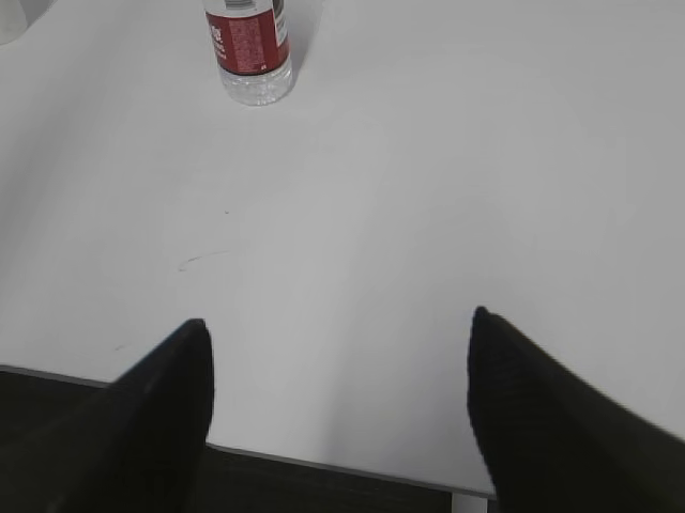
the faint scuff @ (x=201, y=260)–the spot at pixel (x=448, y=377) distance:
7.4 inches.
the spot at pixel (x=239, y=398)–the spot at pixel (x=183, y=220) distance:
5.6 inches.
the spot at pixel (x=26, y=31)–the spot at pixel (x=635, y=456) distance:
24.4 inches.
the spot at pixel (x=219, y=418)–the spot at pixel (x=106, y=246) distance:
6.1 inches.
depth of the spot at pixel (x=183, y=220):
15.5 inches.
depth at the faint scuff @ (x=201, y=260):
14.7 inches.
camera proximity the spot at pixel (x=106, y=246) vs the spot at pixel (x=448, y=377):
The spot at pixel (x=448, y=377).
